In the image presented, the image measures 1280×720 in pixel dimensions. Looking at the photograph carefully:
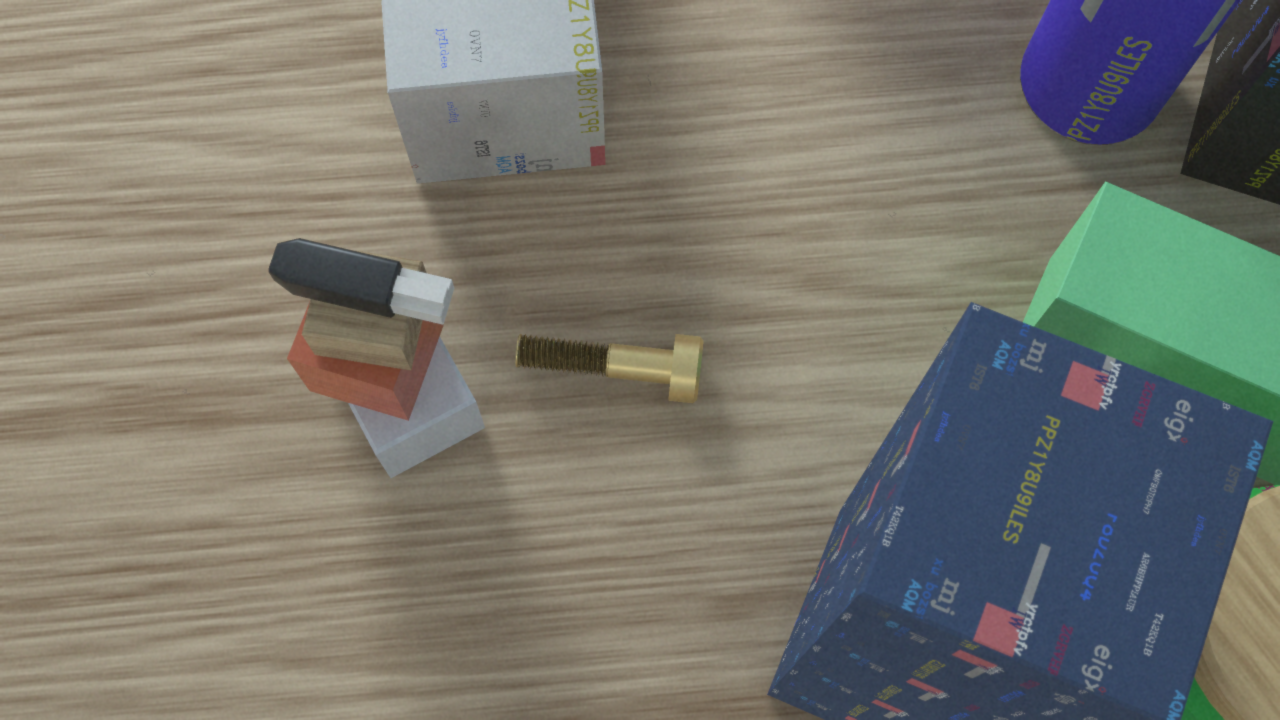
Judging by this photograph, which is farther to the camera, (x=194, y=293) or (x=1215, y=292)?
(x=194, y=293)

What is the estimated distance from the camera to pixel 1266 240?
536 mm

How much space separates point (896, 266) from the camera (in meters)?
0.53

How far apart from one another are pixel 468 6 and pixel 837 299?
0.16m

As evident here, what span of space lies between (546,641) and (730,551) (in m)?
0.07

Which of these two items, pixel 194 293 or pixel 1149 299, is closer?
pixel 1149 299

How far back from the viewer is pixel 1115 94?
0.51 meters

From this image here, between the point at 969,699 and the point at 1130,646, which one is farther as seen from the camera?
the point at 969,699

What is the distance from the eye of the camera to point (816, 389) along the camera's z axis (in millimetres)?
518

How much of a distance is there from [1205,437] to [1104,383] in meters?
0.02

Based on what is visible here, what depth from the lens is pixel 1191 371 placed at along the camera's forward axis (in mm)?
461

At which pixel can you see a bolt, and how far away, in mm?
[620, 361], 503 mm

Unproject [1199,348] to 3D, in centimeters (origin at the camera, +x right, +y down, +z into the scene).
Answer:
(16.9, -0.3, 45.3)

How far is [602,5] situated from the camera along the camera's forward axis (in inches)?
22.20

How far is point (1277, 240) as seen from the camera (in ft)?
1.76

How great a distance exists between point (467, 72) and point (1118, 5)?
0.671 feet

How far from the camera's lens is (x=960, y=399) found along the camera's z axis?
30.3 centimetres

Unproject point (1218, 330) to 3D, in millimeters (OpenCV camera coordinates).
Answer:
(176, -9, 455)
